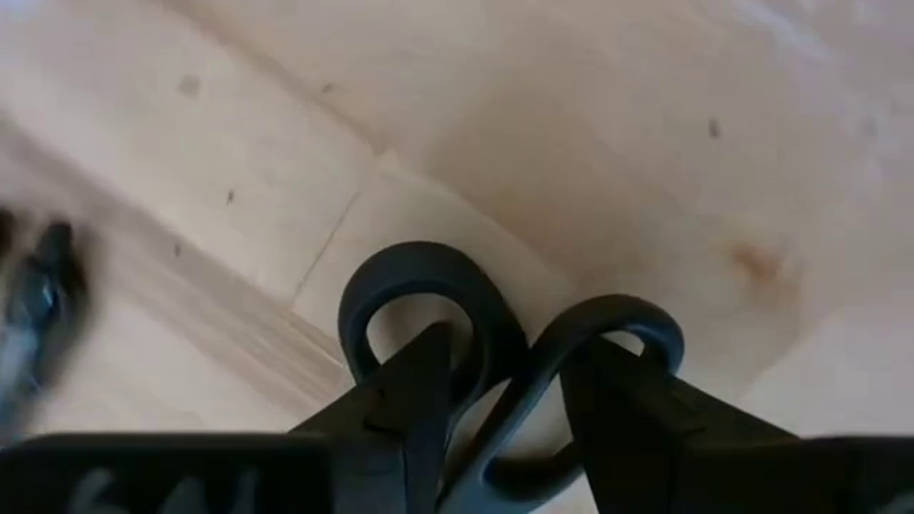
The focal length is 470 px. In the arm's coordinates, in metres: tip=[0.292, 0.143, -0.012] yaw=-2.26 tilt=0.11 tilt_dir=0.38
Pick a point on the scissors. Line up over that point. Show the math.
Scissors: at (493, 484)
Going straight down, the gripper lands at: (503, 337)
Offset right in the picture ~ -0.001 m
Offset up in the picture ~ -0.027 m
Picture right, in the arm's axes = (cos(yaw), sin(yaw)) = (cos(-2.26), sin(-2.26)) = (-0.636, -0.772)
Picture up, in the arm's axes = (-sin(yaw), cos(yaw)) = (0.772, -0.636)
Move = offset right * picture right + offset up * picture up = -0.001 * (-0.636, -0.772) + (-0.027) * (0.772, -0.636) = (-0.020, 0.018) m
Target = tip + move = (0.292, 0.143) + (-0.020, 0.018) = (0.272, 0.161) m
Length of the move = sqrt((-0.020)**2 + 0.018**2) = 0.027 m
Lined up before the move (within 0.02 m)? 0.027 >= 0.02, so no
